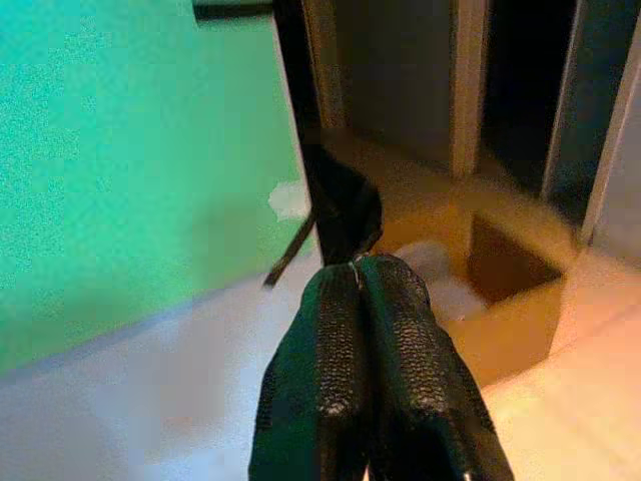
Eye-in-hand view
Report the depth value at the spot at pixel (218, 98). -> 0.397m
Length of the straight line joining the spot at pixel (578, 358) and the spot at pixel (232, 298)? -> 0.804m
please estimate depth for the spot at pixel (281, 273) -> 0.521m
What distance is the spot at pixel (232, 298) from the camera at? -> 0.508m
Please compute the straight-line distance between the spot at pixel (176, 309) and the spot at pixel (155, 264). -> 0.068m
